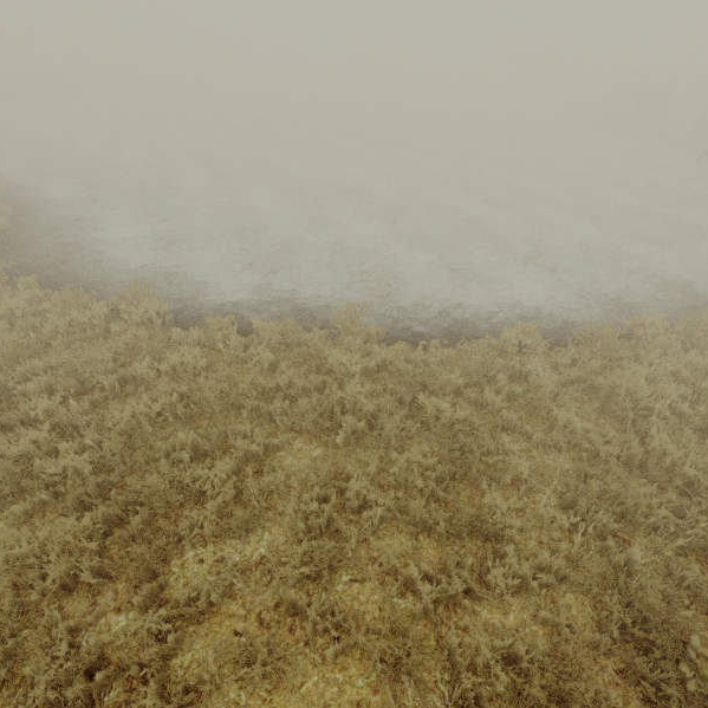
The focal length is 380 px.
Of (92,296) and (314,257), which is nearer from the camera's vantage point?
(92,296)

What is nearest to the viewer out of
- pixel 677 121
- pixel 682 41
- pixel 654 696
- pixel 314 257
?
pixel 654 696

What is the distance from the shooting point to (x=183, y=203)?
13268 mm

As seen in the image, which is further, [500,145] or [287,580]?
[500,145]

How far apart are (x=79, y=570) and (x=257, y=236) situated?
30.7 feet

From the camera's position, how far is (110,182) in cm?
1490

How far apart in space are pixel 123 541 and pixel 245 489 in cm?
127

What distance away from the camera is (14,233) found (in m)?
10.5

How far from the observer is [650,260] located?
34.6 ft

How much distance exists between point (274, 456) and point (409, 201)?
484 inches

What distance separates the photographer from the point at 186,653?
3319mm

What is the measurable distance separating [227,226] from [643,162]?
23.1 meters

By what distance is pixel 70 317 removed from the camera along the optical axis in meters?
6.75

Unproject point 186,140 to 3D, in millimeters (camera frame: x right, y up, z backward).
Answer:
(-9927, 12661, -22543)

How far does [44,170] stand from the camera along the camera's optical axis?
15.8 metres

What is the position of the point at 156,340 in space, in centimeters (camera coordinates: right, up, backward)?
(-317, 21, -610)

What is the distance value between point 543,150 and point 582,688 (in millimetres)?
27434

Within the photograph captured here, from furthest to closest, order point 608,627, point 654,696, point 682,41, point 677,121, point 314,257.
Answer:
point 682,41 → point 677,121 → point 314,257 → point 608,627 → point 654,696

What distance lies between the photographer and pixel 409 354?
20.6 ft

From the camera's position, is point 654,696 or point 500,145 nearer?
point 654,696

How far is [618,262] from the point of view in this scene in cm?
1039
